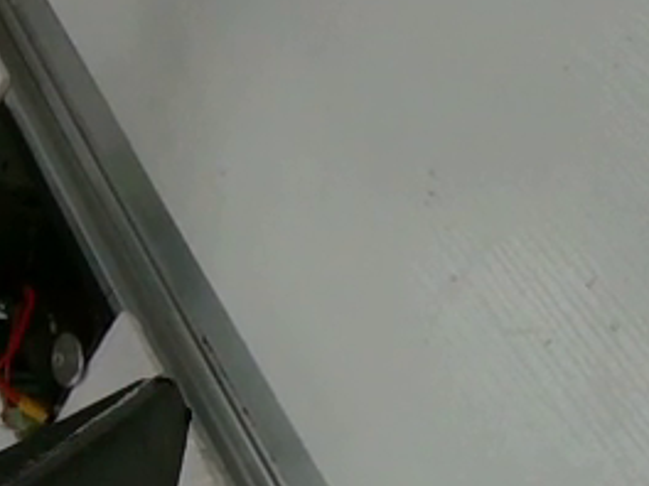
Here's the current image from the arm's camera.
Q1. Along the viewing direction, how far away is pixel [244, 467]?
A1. 0.454 metres

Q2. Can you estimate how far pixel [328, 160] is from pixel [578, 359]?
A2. 0.149 metres

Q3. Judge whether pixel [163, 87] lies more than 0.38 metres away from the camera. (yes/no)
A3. yes

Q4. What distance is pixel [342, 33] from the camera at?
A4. 0.419 metres

